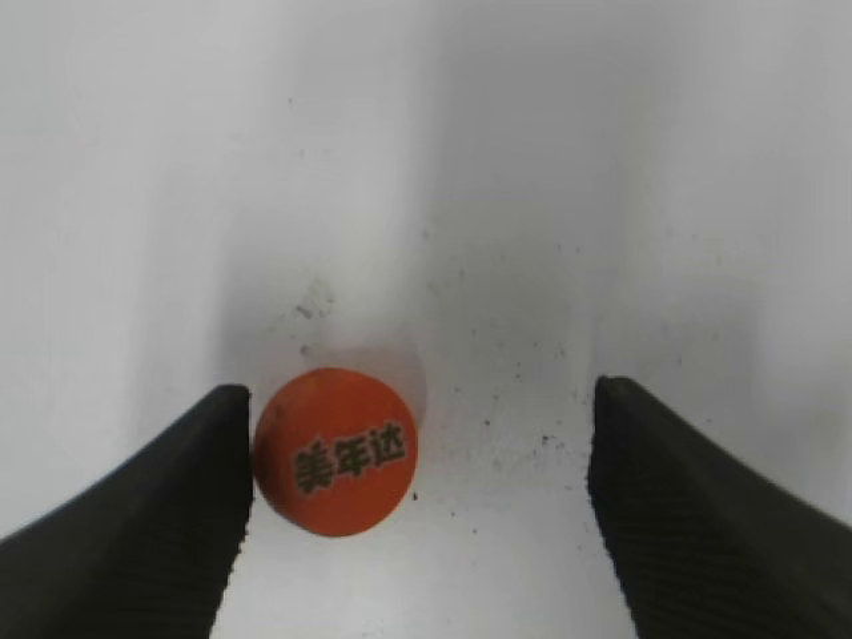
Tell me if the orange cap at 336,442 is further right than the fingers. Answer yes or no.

no

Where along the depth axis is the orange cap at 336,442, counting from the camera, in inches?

roughly 4.6 inches

